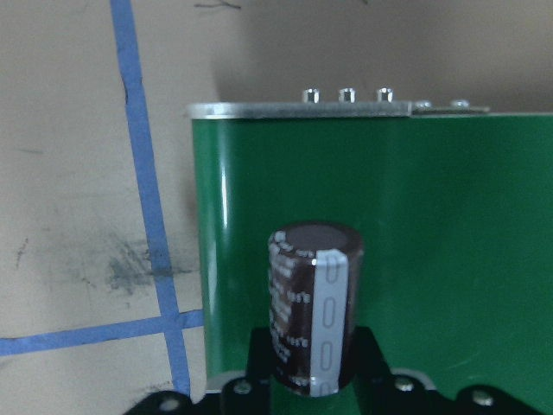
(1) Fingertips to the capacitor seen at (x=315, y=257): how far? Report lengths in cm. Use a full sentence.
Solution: The gap from the gripper tips to the capacitor seen at (x=315, y=257) is around 5.8 cm.
